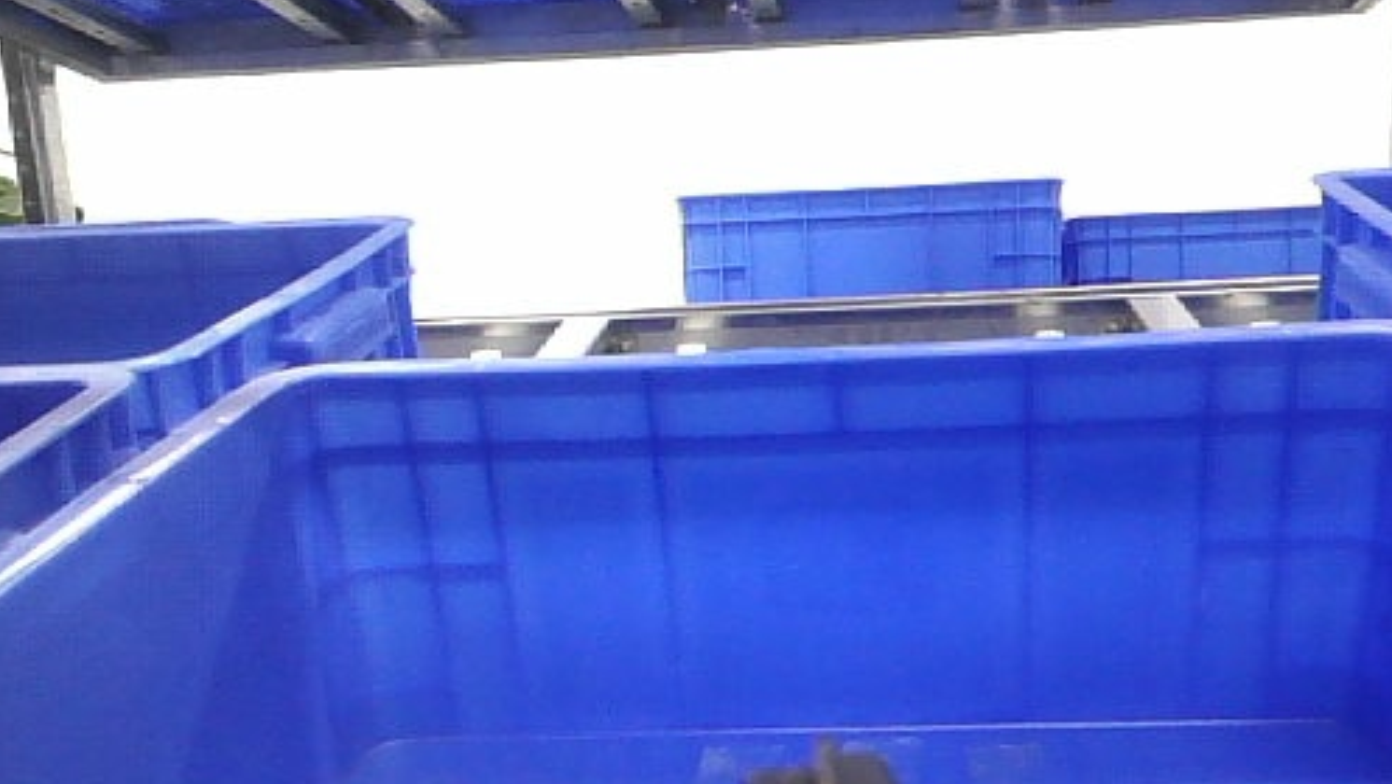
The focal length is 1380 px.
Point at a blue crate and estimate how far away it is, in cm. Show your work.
Pixel: (914, 239)
Endpoints: (684, 251), (1058, 232)
Apparent span = sqrt((1058 - 684)^2 + (251 - 232)^2) = 374 px
Physical span: about 41.9 cm
Distance from the camera = focal length * physical span / apparent span = 1380 * 41.9 / 374 = 154.6 cm
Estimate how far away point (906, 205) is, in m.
1.534
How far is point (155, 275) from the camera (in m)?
0.848
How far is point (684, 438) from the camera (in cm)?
51.3
